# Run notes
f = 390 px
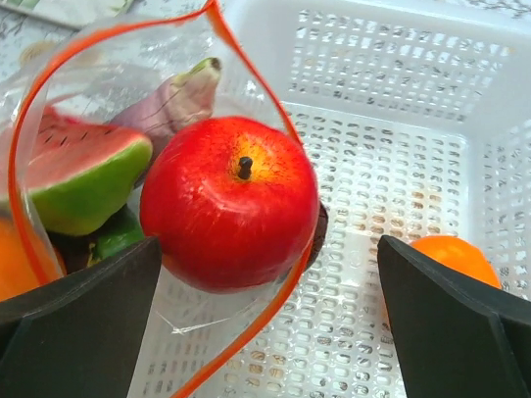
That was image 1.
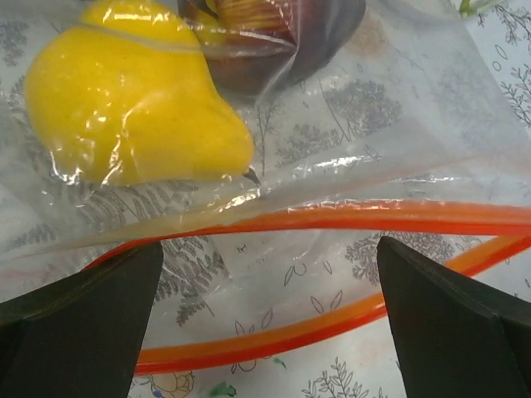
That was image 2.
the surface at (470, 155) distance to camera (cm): 22.5
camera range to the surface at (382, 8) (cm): 23.1
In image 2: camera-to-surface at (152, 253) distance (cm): 13.9
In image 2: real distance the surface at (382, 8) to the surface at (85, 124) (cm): 18.4
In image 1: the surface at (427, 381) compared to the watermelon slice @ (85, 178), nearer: surface at (427, 381)
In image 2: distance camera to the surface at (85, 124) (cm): 15.4
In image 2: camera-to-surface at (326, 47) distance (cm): 20.0
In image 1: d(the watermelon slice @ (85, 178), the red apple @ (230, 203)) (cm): 7.1
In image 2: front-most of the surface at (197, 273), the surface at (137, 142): surface at (137, 142)
